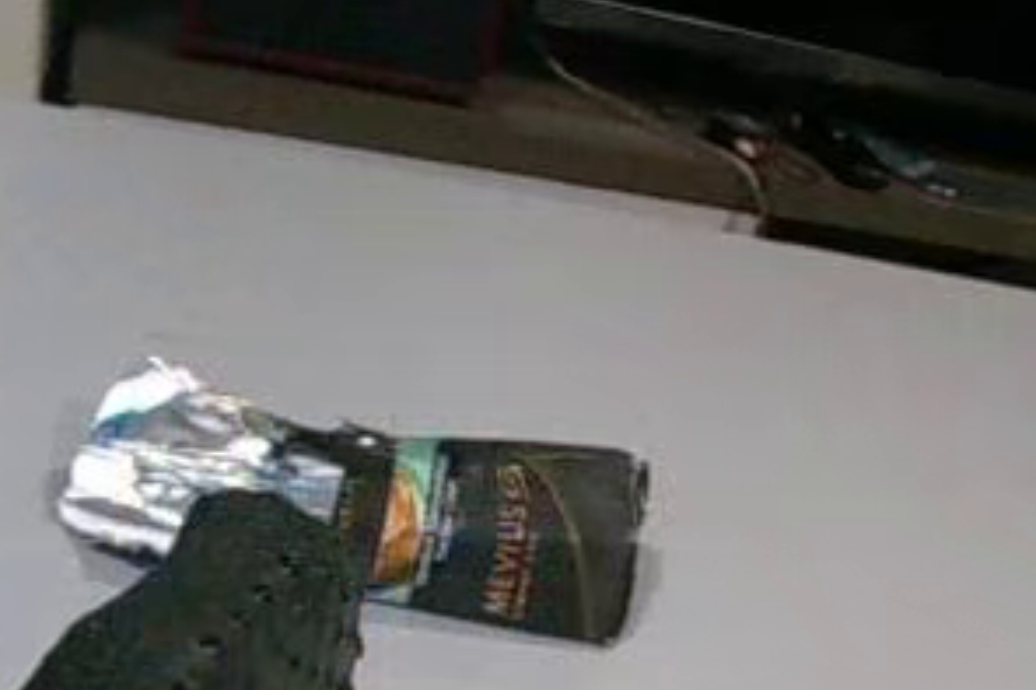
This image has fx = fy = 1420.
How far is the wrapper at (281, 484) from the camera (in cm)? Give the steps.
Real size ≈ 12.7 cm
Opposite edges: (83, 446), (636, 554)
Size in the image = √((636 - 83)² + (554 - 446)²) = 563 px
Depth = focal length × real size / size in the image = 1420 × 12.7 / 563 = 32.0 cm
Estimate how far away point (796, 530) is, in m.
0.40
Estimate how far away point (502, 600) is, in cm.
31.5
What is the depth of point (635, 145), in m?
1.09
